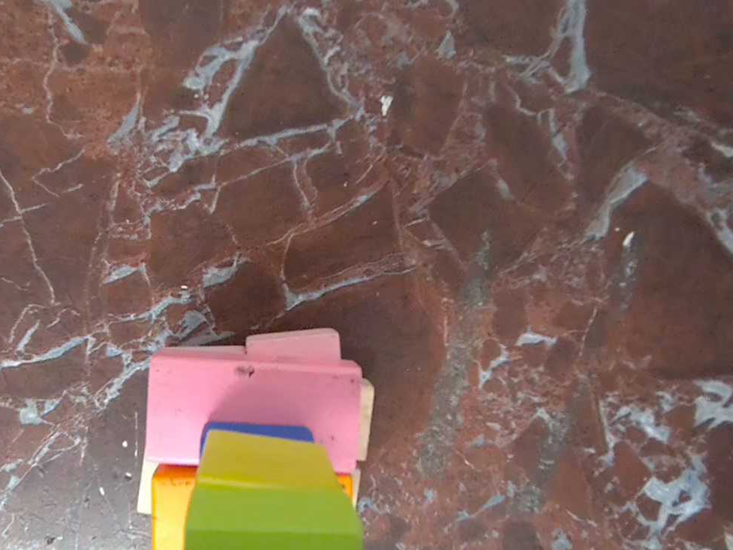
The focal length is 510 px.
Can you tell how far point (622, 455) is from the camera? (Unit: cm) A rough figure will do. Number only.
22
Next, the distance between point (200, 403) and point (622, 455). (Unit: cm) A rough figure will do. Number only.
17
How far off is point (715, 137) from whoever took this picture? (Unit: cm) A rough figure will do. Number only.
22
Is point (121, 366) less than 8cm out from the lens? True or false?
False
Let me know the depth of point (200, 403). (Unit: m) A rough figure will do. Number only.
0.14
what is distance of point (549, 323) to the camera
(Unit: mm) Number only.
208
